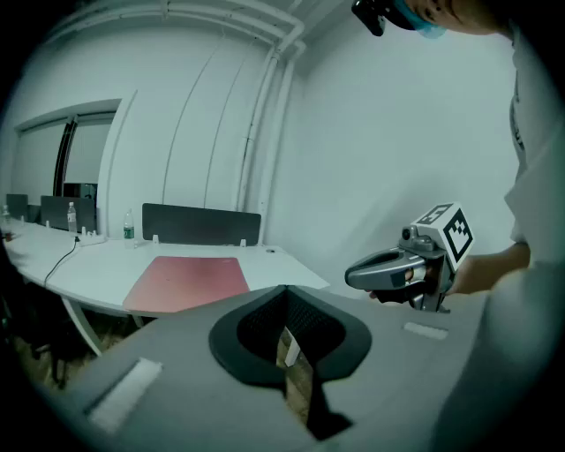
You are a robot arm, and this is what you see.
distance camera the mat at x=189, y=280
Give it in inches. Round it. 18 inches
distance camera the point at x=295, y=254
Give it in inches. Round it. 38 inches
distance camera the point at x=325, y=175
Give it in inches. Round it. 31 inches
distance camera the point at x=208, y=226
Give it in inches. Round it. 32 inches
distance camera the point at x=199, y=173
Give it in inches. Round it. 32 inches
